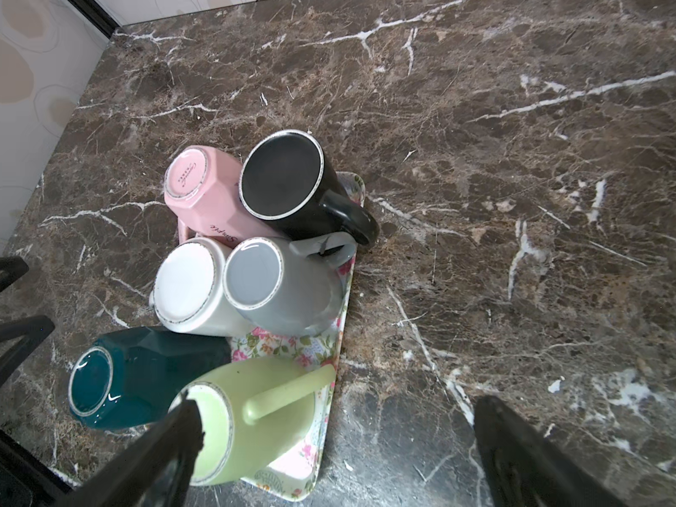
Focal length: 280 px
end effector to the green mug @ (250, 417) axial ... 6 centimetres
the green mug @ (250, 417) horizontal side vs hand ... Left
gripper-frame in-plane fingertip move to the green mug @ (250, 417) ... Left by 6 centimetres / down by 9 centimetres
